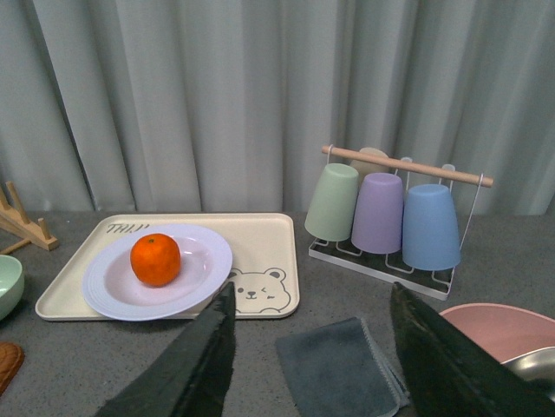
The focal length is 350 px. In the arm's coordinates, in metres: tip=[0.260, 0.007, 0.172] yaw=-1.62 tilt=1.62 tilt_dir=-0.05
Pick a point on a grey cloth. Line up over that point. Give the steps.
Grey cloth: at (338, 373)
Where the gripper would land: below the image
Gap right in the image ≈ 0.057 m
Gap up in the image ≈ 0.193 m
Image right, in the arm's axes = (cos(yaw), sin(yaw)) = (cos(-1.62), sin(-1.62)) = (-0.049, -0.999)
Image up, in the arm's axes = (-sin(yaw), cos(yaw)) = (0.999, -0.049)
Move = gap right × image right + gap up × image up = 0.057 × (-0.049, -0.999) + 0.193 × (0.999, -0.049) = (0.190, -0.066) m
Goal = tip + move = (0.260, 0.007) + (0.190, -0.066) = (0.450, -0.059) m
Length of the move = √(0.190² + (-0.066)²) = 0.201 m
Lined up before moving (within 0.02 m)? 0.201 ≥ 0.02, so no
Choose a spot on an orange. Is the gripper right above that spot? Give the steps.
Orange: at (154, 256)
Where the gripper would land: below the image
Gap right in the image ≈ -0.192 m
Gap up in the image ≈ 0.337 m
Image right, in the arm's axes = (cos(yaw), sin(yaw)) = (cos(-1.62), sin(-1.62)) = (-0.049, -0.999)
Image up, in the arm's axes = (-sin(yaw), cos(yaw)) = (0.999, -0.049)
Move = gap right × image right + gap up × image up = -0.192 × (-0.049, -0.999) + 0.337 × (0.999, -0.049) = (0.346, 0.175) m
Goal = tip + move = (0.260, 0.007) + (0.346, 0.175) = (0.606, 0.182) m
Length of the move = √(0.346² + 0.175²) = 0.388 m
Lined up (within 0.02 m)? 0.388 ≥ 0.02, so no
